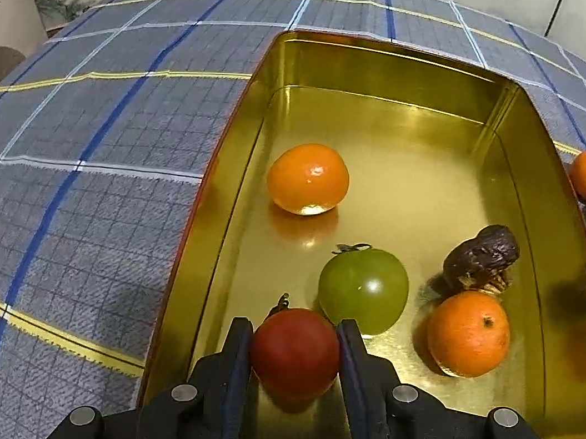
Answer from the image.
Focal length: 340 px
**Question:** Is the sign of range_to(the tangerine at (307, 178)) minus range_to(the red tomato at (294, 351)) negative or positive?
**Answer:** positive

**Question:** Taking the top-left corner as the origin, which would have the maximum y pixel coordinate, the red tomato at (294, 351) or the dark brown wrinkled fruit at (482, 258)?
**Answer:** the red tomato

**Question:** If you covered the half of the photo that does show the dark brown wrinkled fruit at (482, 258), which half would stay visible, left or right?
**Answer:** left

**Question:** Would a block dropped immediately to the image-right of the tangerine at (307, 178) crowd the space between the tangerine at (307, 178) and the dark brown wrinkled fruit at (482, 258)?
**Answer:** yes

